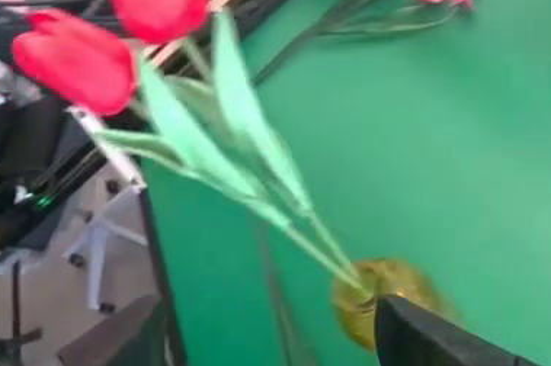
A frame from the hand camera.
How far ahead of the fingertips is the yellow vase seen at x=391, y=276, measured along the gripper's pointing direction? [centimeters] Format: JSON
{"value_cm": 16.0}
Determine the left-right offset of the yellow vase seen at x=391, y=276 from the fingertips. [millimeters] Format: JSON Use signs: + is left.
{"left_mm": -87}
